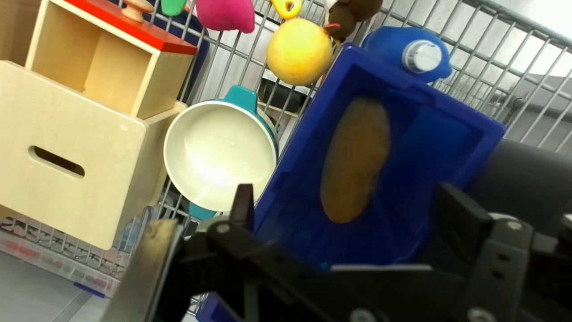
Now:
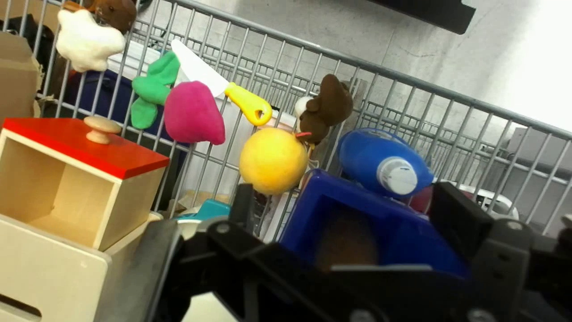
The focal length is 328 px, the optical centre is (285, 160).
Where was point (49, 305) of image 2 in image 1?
[92, 164]
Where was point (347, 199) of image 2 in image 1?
[375, 70]
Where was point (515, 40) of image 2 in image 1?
out of view
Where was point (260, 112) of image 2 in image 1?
[290, 4]
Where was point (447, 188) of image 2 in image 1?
on the gripper
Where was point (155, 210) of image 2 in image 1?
[181, 100]
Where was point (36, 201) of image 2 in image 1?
[70, 78]
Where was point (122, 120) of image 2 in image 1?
[153, 5]
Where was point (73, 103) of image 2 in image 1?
out of view
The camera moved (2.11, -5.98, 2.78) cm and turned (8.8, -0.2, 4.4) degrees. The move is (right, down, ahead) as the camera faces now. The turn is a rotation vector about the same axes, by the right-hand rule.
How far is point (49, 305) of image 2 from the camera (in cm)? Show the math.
Match in image 1: (92, 164)
Lens distortion: small
Corrected for the turn = (92, 164) rotated by (-8.8, 0.2, -4.4) degrees = (93, 230)
Disparity in y = 230 - 305 = -75 px
Pixels from centre = 230 - 160 = 70 px
Depth = (focal length * move down - pixels from centre * move ahead) / disparity = (328 * (-5.98) - 70 * 2.78) / (-75) = (-1961.44 - 194.6) / (-75) = -2156.04 / (-75) = 28.7 cm
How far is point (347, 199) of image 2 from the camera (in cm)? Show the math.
Match in image 1: (375, 70)
Lens distortion: small
Corrected for the turn = (375, 70) rotated by (-8.8, 0.2, -4.4) degrees = (368, 116)
Disparity in y = 116 - 199 = -83 px
Pixels from centre = 116 - 160 = -44 px
Depth = (focal length * move down - pixels from centre * move ahead) / disparity = (328 * (-5.98) - (-44) * 2.78) / (-83) = (-1961.44 - (-122.32)) / (-83) = -1839.12 / (-83) = 22.2 cm
